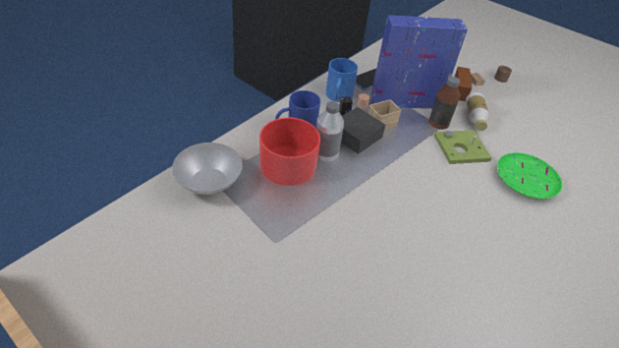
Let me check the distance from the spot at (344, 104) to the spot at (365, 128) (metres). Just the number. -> 0.099
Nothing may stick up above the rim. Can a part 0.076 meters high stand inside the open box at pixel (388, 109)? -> no
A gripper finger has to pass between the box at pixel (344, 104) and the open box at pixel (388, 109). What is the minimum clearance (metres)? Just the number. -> 0.046
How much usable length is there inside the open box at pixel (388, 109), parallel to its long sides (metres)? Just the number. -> 0.065
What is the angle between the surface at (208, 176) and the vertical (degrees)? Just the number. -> 90
